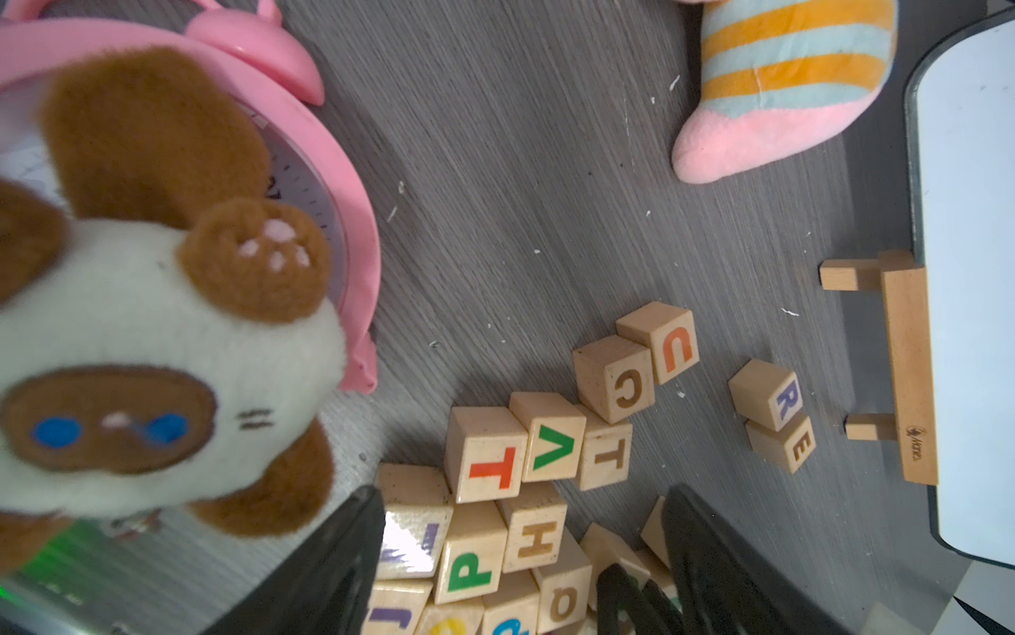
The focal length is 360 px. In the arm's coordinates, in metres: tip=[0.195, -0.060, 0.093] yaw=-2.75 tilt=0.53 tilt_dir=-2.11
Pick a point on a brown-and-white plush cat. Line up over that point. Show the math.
Brown-and-white plush cat: at (164, 329)
Going straight down, the gripper lands at: (442, 394)
Gap right in the picture ≈ -0.069 m
Gap up in the picture ≈ 0.051 m
Picture right, in the arm's axes = (cos(yaw), sin(yaw)) = (cos(-2.75), sin(-2.75)) = (-0.924, -0.382)
Picture up, in the arm's axes = (-sin(yaw), cos(yaw)) = (0.382, -0.924)
Move = gap right * picture right + gap up * picture up = -0.069 * (-0.924, -0.382) + 0.051 * (0.382, -0.924) = (0.083, -0.021) m
New position = tip + move = (0.195, -0.060) + (0.083, -0.021) = (0.278, -0.081) m
Length of the move = sqrt(0.083^2 + (-0.021)^2) = 0.086 m
Already lined up (within 0.02 m)? 0.086 >= 0.02, so no
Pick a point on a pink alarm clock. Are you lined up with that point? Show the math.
Pink alarm clock: at (329, 164)
Going straight down, the gripper lands at: (442, 394)
Gap right in the picture ≈ -0.039 m
Gap up in the picture ≈ 0.087 m
Picture right, in the arm's axes = (cos(yaw), sin(yaw)) = (cos(-2.75), sin(-2.75)) = (-0.924, -0.382)
Picture up, in the arm's axes = (-sin(yaw), cos(yaw)) = (0.382, -0.924)
Move = gap right * picture right + gap up * picture up = -0.039 * (-0.924, -0.382) + 0.087 * (0.382, -0.924) = (0.069, -0.065) m
New position = tip + move = (0.195, -0.060) + (0.069, -0.065) = (0.264, -0.125) m
Length of the move = sqrt(0.069^2 + (-0.065)^2) = 0.095 m
Lined up (within 0.02 m)? 0.095 >= 0.02, so no
